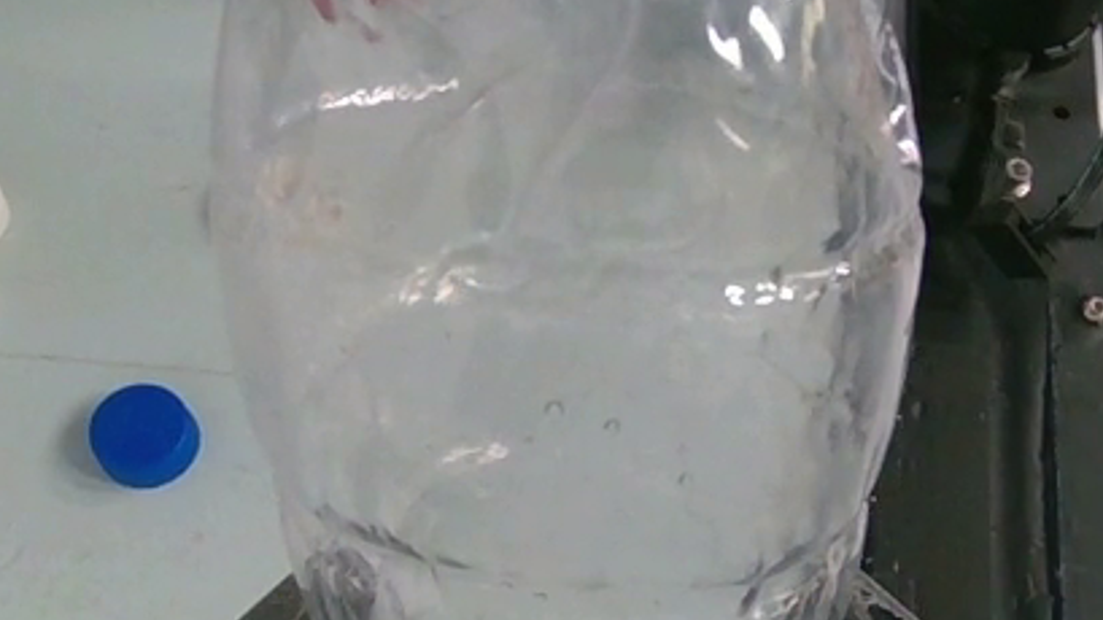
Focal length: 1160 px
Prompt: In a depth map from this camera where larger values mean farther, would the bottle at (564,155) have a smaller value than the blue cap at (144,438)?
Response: Yes.

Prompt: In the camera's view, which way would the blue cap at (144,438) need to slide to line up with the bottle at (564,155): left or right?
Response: Right.

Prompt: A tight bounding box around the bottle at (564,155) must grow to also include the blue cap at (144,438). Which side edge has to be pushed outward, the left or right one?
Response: Left.

